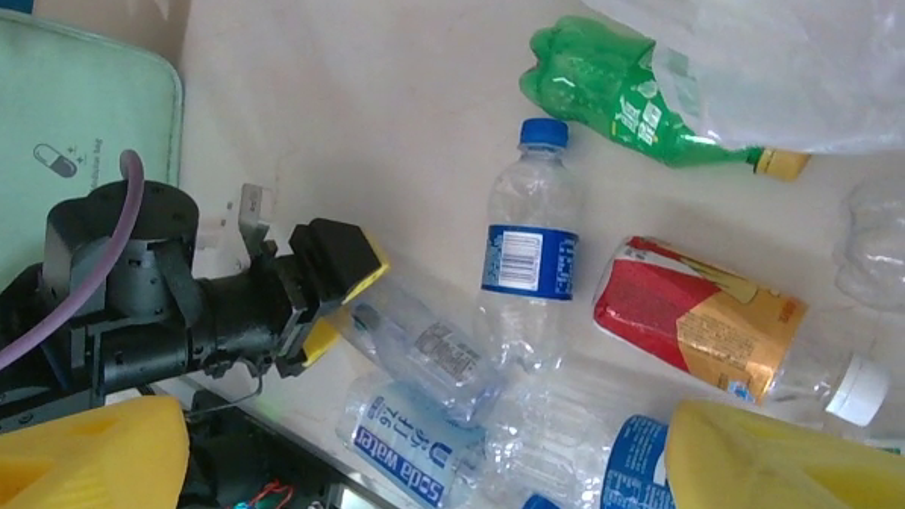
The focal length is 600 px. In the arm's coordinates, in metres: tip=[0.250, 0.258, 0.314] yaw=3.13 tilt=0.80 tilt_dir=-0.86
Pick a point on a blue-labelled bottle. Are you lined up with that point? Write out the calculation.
Blue-labelled bottle: pixel (534, 203)
Where the gripper would land if lowered straight down: (702, 327)
Gap right in the image ≈ -0.092 m
Gap up in the image ≈ 0.068 m
Image right, in the arm's axes = (cos(yaw), sin(yaw)) = (cos(3.13), sin(3.13)) = (-1.000, 0.012)
Image up, in the arm's axes = (-sin(yaw), cos(yaw)) = (-0.012, -1.000)
Move = gap right × image right + gap up × image up = -0.092 × (-1.000, 0.012) + 0.068 × (-0.012, -1.000) = (0.091, -0.069) m
New position = tip + move = (0.250, 0.258) + (0.091, -0.069) = (0.341, 0.189) m
Distance to move = √(0.091² + (-0.069)²) = 0.114 m
Lined up (within 0.02 m)? 0.114 ≥ 0.02, so no
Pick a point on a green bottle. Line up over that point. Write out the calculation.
Green bottle: pixel (591, 78)
Where the gripper would land if lowered straight down: (702, 327)
Gap right in the image ≈ -0.052 m
Gap up in the image ≈ 0.135 m
Image right, in the arm's axes = (cos(yaw), sin(yaw)) = (cos(3.13), sin(3.13)) = (-1.000, 0.012)
Image up, in the arm's axes = (-sin(yaw), cos(yaw)) = (-0.012, -1.000)
Move = gap right × image right + gap up × image up = -0.052 × (-1.000, 0.012) + 0.135 × (-0.012, -1.000) = (0.050, -0.136) m
New position = tip + move = (0.250, 0.258) + (0.050, -0.136) = (0.300, 0.122) m
Distance to move = √(0.050² + (-0.136)²) = 0.145 m
Already lined up (within 0.02 m)? 0.145 ≥ 0.02, so no
